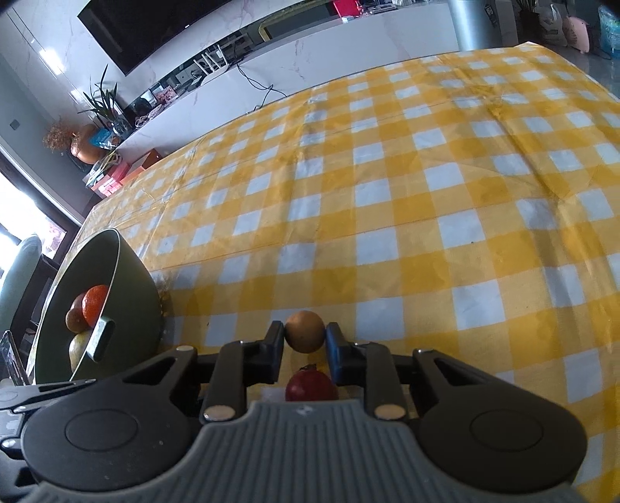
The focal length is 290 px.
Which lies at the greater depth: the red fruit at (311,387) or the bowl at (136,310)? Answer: bowl
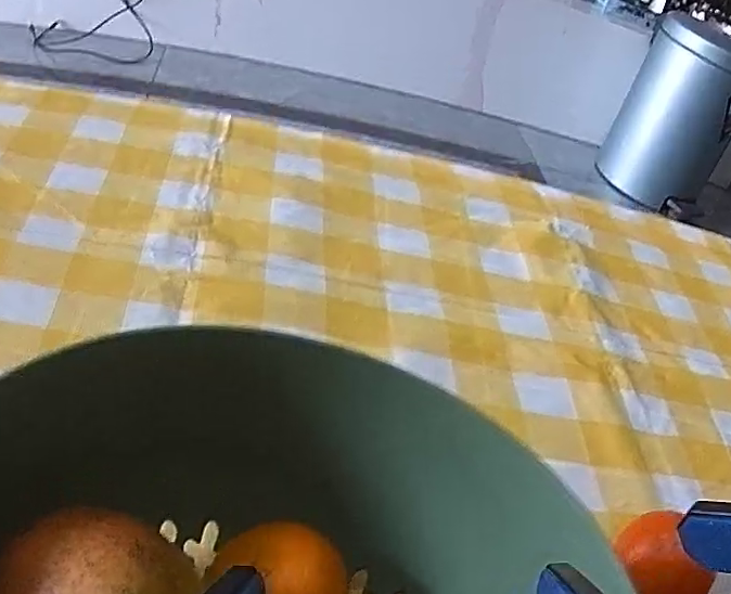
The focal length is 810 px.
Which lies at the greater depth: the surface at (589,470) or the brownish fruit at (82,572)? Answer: surface at (589,470)
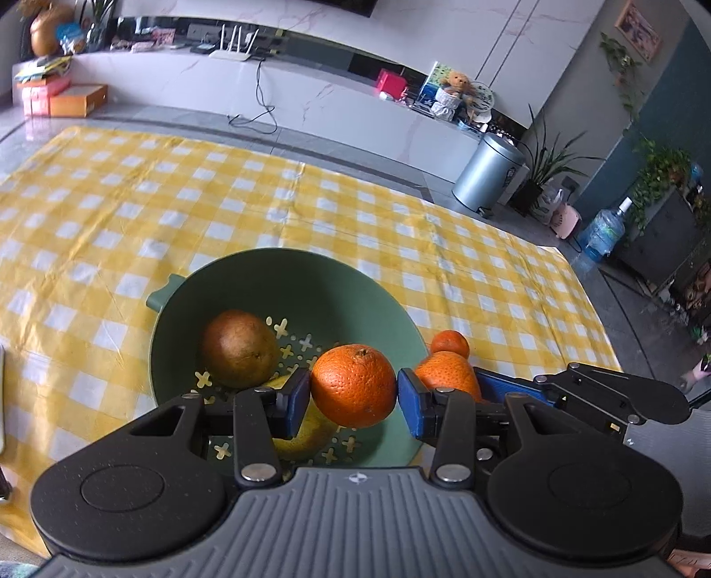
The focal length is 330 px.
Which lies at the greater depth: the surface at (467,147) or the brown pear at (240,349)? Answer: surface at (467,147)
